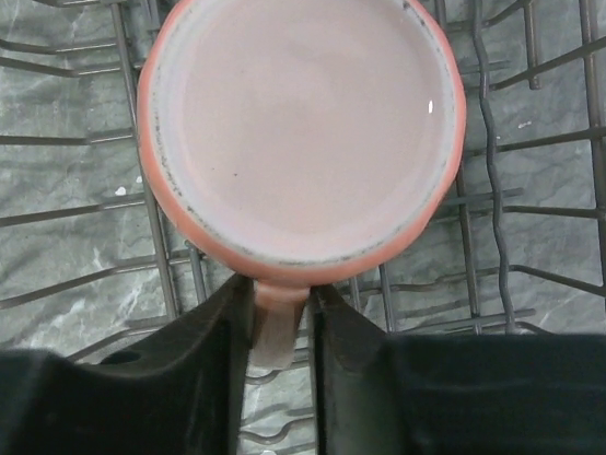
What's the range from the camera to pixel <398, 88>?
Options: 29.7 centimeters | 17.3 centimeters | 10.1 centimeters
-> 10.1 centimeters
Quick one: depth of the dish rack near <551, 186>?
Options: 21.6 centimeters | 75.0 centimeters | 40.2 centimeters | 11.6 centimeters
-> 21.6 centimeters
Distance from camera to pixel <149, 354>: does it exceed 10 centimeters?
Options: Yes | No
-> No
